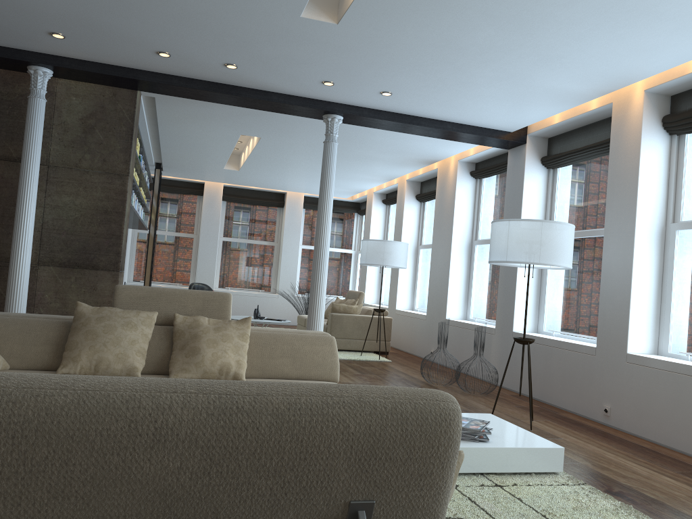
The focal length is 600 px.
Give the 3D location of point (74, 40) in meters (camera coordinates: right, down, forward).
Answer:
(-2.38, -1.92, 5.26)

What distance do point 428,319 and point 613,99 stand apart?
14.8ft

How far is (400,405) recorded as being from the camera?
2.70 ft

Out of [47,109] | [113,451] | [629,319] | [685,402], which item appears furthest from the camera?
[47,109]

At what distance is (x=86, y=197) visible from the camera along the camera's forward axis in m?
6.13

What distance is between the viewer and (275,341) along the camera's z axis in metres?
4.19

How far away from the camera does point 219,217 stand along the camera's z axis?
13157 millimetres

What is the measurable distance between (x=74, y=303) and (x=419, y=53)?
415cm

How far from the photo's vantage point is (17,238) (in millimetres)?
5679

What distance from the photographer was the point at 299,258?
13966 mm

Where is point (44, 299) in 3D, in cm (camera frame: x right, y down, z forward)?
(-302, 40, 601)

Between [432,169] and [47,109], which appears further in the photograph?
[432,169]

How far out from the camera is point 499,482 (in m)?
3.42

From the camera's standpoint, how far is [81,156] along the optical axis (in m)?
6.12

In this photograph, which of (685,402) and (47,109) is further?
(47,109)

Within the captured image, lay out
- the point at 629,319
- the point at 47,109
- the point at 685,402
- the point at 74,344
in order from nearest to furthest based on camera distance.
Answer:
1. the point at 74,344
2. the point at 685,402
3. the point at 629,319
4. the point at 47,109

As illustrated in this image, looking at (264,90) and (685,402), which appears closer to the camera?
(685,402)

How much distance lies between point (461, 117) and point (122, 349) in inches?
176

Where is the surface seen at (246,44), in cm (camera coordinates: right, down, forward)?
(-83, -180, 500)

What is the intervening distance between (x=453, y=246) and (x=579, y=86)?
3721 millimetres

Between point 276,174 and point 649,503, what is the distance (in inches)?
355

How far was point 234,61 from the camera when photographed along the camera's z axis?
17.8 ft

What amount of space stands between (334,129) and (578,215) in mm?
2845
